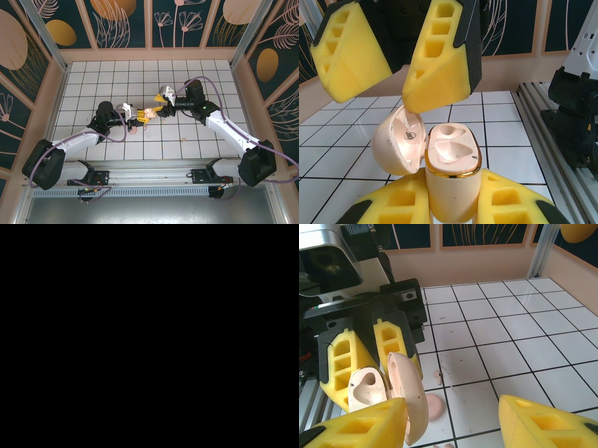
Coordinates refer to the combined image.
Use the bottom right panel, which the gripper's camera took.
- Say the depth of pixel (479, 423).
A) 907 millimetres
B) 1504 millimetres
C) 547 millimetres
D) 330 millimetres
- D
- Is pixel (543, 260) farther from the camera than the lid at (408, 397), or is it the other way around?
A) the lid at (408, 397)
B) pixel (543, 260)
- B
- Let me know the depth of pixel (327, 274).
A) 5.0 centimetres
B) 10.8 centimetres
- B
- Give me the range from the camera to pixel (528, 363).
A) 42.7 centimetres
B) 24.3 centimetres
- A
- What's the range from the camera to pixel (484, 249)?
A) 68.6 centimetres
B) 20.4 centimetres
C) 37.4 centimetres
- A
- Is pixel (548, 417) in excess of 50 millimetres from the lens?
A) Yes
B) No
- A
